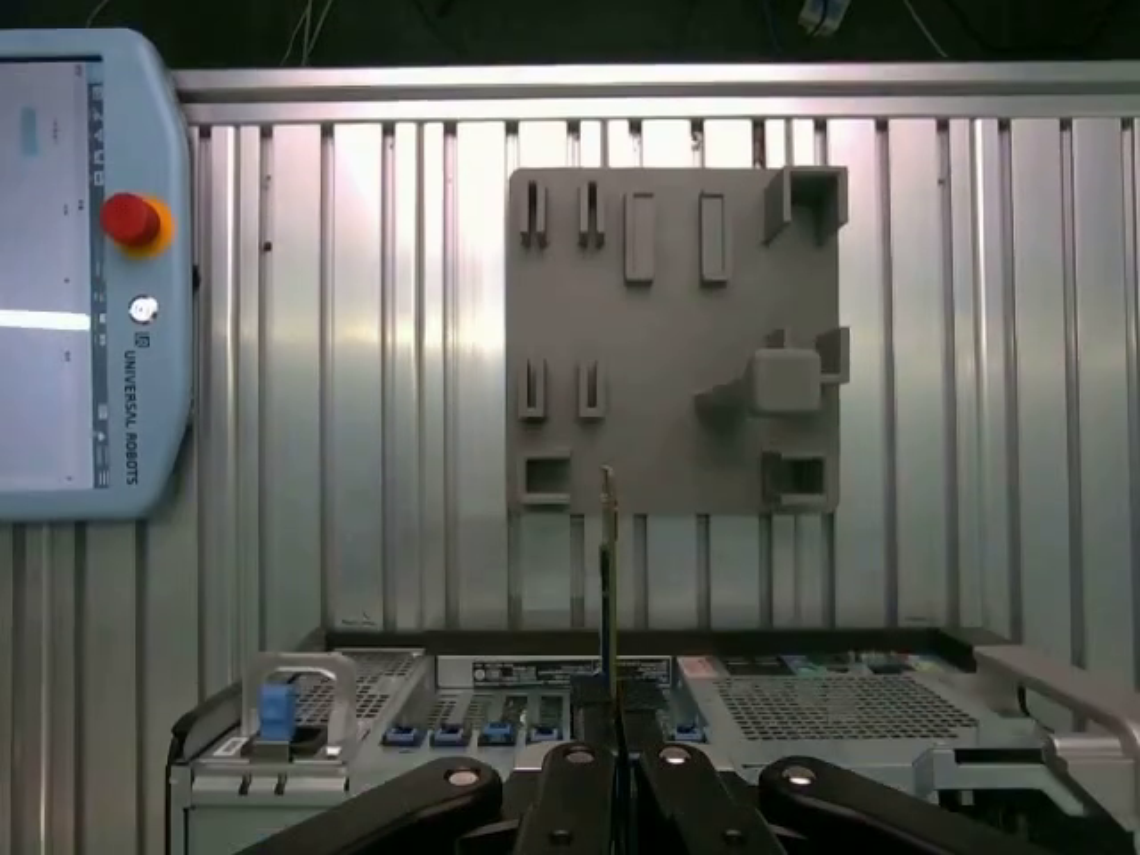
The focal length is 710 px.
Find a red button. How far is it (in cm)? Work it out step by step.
Location: (129, 218)
Edge pixels: (130, 193), (130, 246)
Size in the image = 246 - 193 = 53 px
Real size ~ 3.1 cm
Depth = focal length * real size / size in the image = 710 * 3.1 / 53 = 41.5 cm
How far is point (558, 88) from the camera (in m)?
0.46
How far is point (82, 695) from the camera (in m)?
0.44
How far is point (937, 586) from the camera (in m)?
0.44
